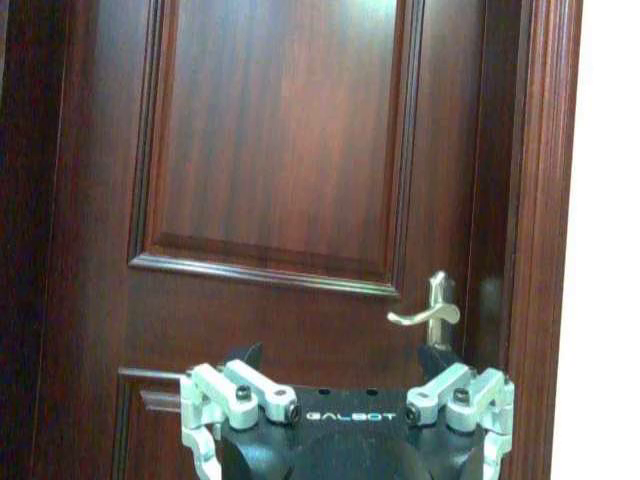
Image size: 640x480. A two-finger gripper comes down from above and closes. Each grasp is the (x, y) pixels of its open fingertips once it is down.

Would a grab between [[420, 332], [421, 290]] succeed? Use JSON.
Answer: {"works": true}

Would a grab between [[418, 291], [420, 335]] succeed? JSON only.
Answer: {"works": true}

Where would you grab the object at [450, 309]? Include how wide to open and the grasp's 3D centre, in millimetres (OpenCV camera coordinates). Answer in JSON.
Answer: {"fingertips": [[417, 299], [417, 327]], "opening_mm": 35, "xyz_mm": [151, 86, 532]}

